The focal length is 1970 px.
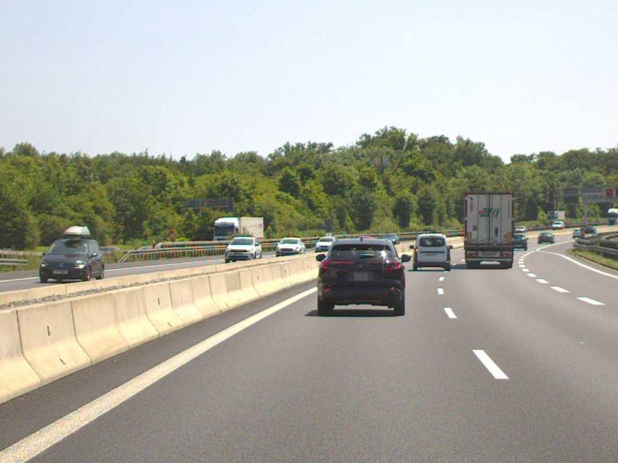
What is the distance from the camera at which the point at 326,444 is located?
14.6 m

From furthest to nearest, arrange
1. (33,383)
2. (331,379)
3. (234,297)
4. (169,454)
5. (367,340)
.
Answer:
(234,297), (367,340), (331,379), (33,383), (169,454)

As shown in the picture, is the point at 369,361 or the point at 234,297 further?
the point at 234,297

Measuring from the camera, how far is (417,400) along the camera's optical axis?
1858 cm

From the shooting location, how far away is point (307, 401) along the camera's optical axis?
18342mm

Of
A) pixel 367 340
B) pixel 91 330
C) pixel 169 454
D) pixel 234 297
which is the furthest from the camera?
pixel 234 297

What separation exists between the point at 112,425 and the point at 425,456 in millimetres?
3360

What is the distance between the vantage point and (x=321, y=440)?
1495cm

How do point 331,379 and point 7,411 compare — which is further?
point 331,379

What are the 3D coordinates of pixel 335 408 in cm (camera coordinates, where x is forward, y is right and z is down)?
(1773, 24, 159)

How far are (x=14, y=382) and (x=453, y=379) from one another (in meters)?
5.20

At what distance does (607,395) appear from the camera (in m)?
19.5

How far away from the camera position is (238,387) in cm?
1997

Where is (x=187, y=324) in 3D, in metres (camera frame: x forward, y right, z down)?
(32.37, -1.99, 1.52)

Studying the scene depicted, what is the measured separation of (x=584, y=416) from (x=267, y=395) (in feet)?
11.1

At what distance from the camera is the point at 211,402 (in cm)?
1830

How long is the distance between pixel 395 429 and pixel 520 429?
3.31ft

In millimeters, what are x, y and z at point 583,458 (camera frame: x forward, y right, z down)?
(13773, 1928, 1587)

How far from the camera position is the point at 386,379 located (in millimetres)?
21333

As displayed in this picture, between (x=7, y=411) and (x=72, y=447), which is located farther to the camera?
(x=7, y=411)

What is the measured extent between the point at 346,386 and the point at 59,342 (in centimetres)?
336

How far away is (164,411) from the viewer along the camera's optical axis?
17.5 metres

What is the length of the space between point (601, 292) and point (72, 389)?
121 feet
